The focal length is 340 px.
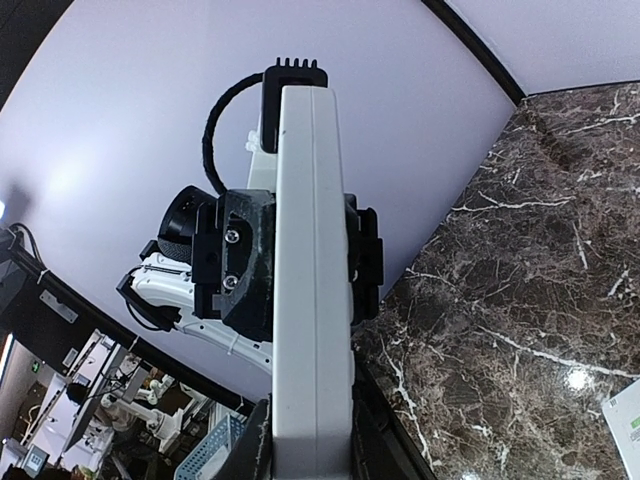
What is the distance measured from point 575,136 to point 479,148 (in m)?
0.27

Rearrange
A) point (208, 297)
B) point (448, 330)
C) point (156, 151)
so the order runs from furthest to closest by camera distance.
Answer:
point (156, 151)
point (448, 330)
point (208, 297)

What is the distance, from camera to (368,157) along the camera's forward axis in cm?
67.7

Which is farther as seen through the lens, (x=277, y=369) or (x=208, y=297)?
(x=208, y=297)

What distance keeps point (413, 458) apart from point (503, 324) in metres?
0.22

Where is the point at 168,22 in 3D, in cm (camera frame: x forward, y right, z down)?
(54.6, -28.2, -43.3)

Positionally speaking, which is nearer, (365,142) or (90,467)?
(365,142)

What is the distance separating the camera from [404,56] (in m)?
0.65

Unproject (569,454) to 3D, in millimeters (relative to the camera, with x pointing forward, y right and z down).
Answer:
(223, 255, 210)

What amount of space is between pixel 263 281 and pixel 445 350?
43.3cm

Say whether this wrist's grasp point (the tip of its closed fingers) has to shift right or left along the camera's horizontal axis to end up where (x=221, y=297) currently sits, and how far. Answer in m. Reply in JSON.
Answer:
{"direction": "left", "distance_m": 0.042}

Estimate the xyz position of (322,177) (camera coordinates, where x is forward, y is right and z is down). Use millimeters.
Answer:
(101, 4, -19)

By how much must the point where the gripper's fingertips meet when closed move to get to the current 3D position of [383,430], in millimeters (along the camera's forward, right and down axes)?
(359, 109, 232)

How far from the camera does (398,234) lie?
2.370ft

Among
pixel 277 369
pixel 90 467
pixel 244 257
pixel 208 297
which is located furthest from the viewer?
pixel 90 467

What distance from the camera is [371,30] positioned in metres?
0.63

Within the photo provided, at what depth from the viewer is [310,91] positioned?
0.381 ft

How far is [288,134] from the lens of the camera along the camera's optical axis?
0.11m

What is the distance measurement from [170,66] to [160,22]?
0.10 metres

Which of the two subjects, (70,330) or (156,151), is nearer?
(156,151)

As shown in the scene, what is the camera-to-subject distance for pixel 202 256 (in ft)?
0.57

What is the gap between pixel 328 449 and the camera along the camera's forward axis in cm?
7.0

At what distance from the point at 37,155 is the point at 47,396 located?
395.3 centimetres

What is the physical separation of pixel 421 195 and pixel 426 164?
6.9cm

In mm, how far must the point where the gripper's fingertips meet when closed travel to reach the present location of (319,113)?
97

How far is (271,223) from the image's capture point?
0.342 feet

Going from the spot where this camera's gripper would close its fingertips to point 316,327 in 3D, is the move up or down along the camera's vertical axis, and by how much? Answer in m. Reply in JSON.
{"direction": "up", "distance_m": 0.031}
